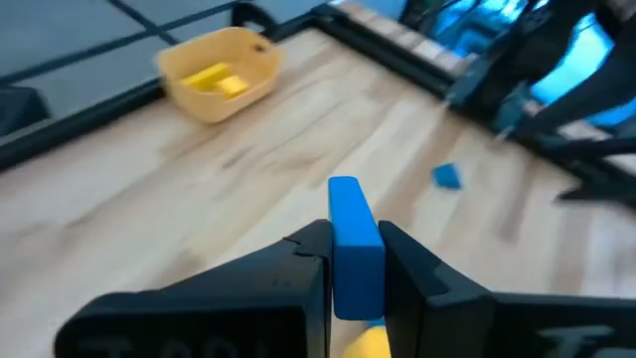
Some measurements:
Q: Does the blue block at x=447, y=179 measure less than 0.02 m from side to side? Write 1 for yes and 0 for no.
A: 0
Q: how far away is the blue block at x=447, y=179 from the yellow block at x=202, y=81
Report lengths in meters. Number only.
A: 0.364
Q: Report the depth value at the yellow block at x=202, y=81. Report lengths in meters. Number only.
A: 0.437
